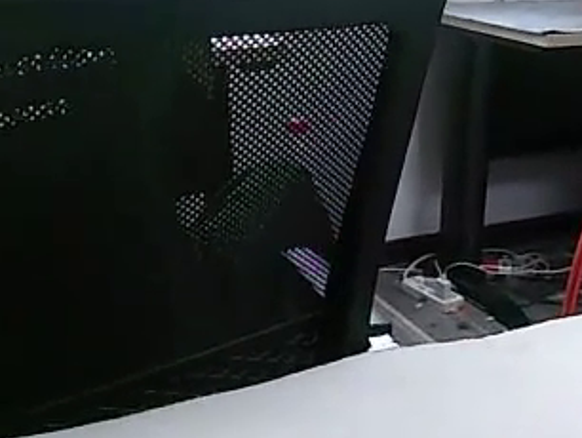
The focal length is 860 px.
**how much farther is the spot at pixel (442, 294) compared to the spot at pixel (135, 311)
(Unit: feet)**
approximately 5.2 feet

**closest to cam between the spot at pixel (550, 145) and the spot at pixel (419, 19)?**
the spot at pixel (419, 19)

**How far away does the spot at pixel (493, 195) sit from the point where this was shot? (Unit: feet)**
approximately 7.7 feet

